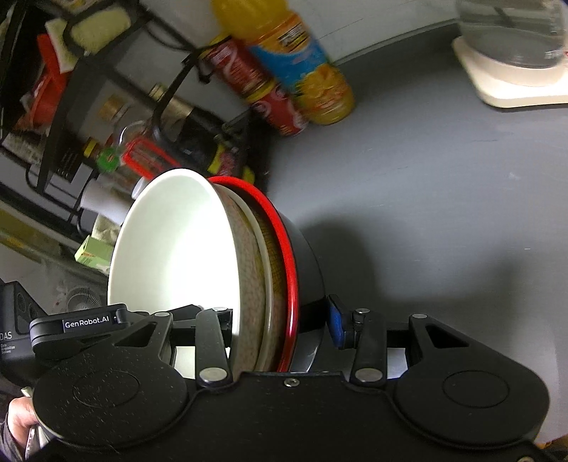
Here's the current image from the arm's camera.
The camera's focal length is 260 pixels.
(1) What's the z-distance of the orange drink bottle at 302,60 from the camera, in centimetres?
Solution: 26.1 cm
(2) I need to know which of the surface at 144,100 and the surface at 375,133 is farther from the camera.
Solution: The surface at 375,133
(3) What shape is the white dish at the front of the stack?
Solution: It is round.
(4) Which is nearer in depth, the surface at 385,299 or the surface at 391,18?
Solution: The surface at 385,299
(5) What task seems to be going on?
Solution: handling a stack of dishes
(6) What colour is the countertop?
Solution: grey
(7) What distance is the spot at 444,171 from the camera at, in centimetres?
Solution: 22.6 cm
